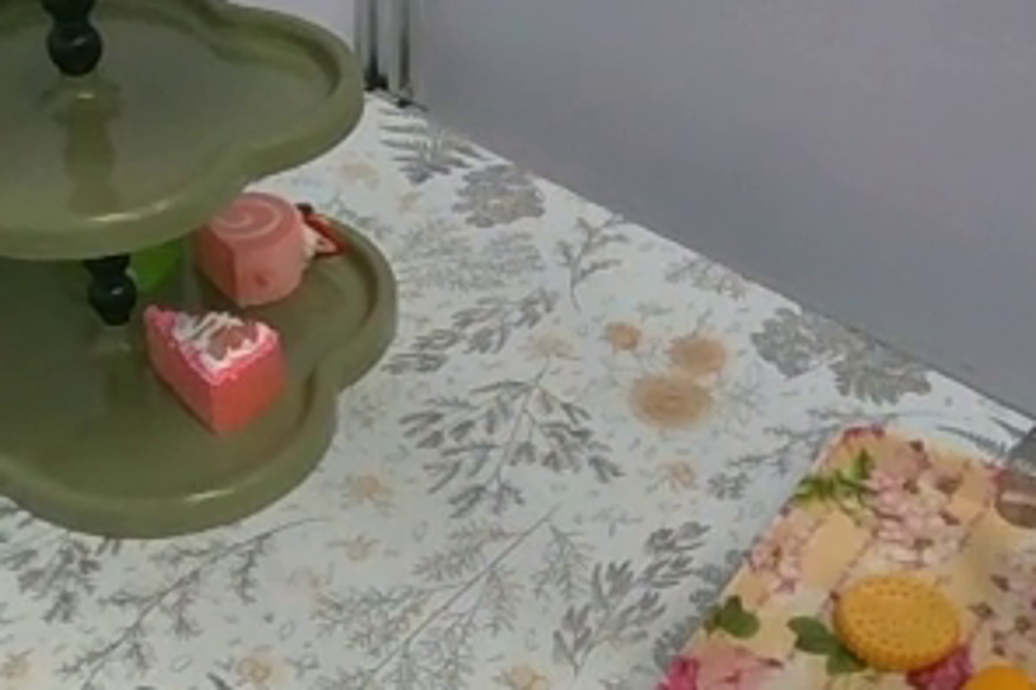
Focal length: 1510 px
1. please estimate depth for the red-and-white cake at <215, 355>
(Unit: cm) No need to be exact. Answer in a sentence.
The z-distance from the camera to the red-and-white cake at <215, 355> is 69 cm.
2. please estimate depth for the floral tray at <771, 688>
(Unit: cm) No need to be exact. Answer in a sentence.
The z-distance from the camera to the floral tray at <771, 688> is 59 cm.
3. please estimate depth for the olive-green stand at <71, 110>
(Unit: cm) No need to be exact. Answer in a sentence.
The z-distance from the camera to the olive-green stand at <71, 110> is 63 cm.
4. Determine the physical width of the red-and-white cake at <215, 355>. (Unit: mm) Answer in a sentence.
Edge to edge, the red-and-white cake at <215, 355> spans 66 mm.
